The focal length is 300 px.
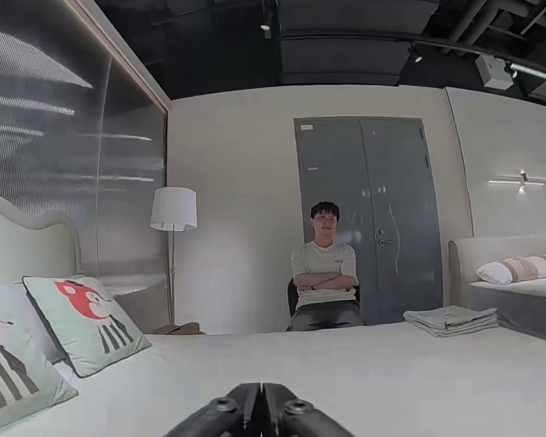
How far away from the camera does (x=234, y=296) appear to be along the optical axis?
9.034 feet

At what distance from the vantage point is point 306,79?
3.067 metres

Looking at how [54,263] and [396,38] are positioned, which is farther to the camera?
[396,38]

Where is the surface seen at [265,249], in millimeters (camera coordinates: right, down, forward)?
(-68, 297, 2842)

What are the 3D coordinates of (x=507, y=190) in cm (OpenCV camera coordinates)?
(274.5, -43.2, 285.2)

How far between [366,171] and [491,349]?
2452 mm

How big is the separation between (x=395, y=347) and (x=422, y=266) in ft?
7.333

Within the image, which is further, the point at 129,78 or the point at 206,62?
the point at 206,62

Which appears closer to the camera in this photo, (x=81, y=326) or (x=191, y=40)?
(x=81, y=326)

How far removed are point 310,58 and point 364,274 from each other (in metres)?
2.196

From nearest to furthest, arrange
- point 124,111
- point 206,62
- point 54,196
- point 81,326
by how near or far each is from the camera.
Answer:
point 81,326
point 54,196
point 124,111
point 206,62

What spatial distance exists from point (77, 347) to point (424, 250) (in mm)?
3012

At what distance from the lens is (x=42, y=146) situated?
1251mm

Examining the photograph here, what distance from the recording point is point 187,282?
278.1 centimetres

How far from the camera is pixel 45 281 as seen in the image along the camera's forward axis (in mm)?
828

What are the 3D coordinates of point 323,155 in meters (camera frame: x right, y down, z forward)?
(0.515, -0.644, 3.005)

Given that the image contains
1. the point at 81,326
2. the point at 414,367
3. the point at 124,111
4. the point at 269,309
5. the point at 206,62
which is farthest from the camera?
the point at 206,62

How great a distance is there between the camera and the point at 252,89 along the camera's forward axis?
3.155 m

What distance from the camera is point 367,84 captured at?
3.129 m

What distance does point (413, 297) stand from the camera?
2761 mm

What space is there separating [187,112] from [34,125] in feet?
6.891

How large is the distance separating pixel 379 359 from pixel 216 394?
486 millimetres

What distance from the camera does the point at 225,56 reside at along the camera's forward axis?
10.655 feet
